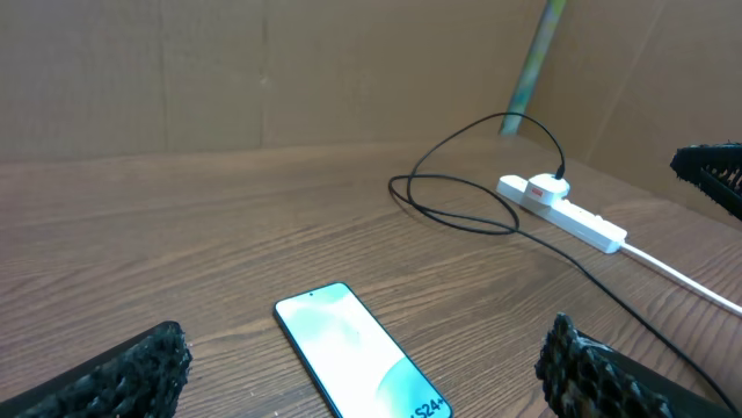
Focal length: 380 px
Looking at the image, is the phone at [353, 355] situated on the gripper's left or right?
Left
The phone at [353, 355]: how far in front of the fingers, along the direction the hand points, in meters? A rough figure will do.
Approximately 0.15 meters
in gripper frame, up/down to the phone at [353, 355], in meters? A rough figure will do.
Down by 0.16 meters
